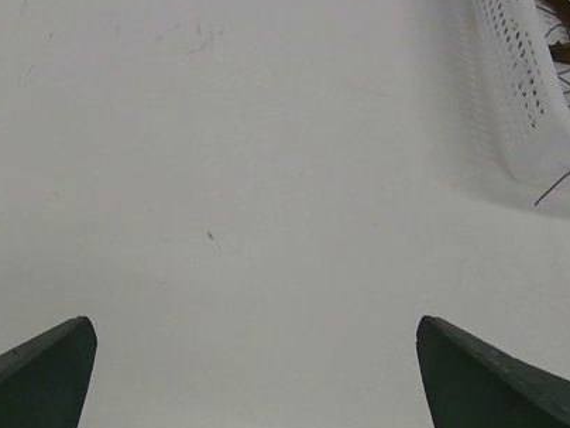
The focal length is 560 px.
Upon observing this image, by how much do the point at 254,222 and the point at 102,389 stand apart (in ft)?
0.536

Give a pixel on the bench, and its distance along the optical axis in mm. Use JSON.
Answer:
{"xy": [229, 130], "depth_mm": 459}

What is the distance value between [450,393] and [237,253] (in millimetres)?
291

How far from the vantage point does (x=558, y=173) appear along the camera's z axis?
1.581ft

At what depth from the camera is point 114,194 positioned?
0.402 meters

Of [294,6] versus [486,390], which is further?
[294,6]

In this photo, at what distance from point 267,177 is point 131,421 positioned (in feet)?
0.694

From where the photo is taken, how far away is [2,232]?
1.197 feet

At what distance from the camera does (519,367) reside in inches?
4.08

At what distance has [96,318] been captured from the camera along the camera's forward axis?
13.92 inches

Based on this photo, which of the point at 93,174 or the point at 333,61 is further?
the point at 333,61

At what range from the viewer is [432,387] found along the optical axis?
0.136 meters

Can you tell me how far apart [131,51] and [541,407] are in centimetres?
45.4

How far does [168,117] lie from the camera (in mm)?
449

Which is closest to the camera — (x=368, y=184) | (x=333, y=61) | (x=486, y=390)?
(x=486, y=390)

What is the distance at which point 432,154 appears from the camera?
0.506 m

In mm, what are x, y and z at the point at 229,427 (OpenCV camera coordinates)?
(-36, 136, 342)

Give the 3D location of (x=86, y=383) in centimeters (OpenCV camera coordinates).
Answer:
(-5.2, 4.5, 14.0)
